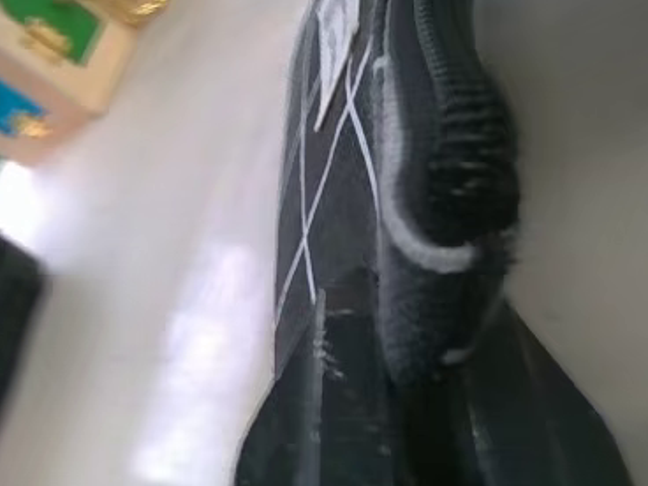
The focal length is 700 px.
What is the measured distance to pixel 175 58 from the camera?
0.389 metres

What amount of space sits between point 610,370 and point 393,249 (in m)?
0.076

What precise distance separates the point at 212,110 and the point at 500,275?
268mm

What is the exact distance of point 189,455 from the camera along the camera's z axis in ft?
0.639

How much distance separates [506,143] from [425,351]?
0.065ft

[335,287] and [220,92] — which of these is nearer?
[335,287]

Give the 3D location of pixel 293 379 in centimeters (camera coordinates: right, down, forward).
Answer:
(-0.3, 1.4, 6.9)

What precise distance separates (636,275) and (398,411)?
7.8 cm

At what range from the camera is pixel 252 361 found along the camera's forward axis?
0.196 meters

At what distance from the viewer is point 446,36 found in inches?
2.73

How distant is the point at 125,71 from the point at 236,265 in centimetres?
26.4

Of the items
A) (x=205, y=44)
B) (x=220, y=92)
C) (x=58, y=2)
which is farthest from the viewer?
(x=58, y=2)

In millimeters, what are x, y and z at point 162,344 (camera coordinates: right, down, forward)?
(-54, 35, 237)

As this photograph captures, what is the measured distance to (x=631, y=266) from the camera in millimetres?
126

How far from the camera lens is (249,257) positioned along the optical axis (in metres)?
0.226

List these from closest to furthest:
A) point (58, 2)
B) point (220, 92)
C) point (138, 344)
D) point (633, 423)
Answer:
point (633, 423) → point (138, 344) → point (220, 92) → point (58, 2)

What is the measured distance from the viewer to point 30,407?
29.1 centimetres

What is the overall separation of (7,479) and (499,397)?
0.259 m

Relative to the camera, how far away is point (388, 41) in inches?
2.87

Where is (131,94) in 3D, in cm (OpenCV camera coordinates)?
(-11.3, -8.7, 41.3)

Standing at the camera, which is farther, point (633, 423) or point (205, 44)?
point (205, 44)

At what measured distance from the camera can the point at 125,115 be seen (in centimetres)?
40.1

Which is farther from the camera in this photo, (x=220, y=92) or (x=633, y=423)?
(x=220, y=92)
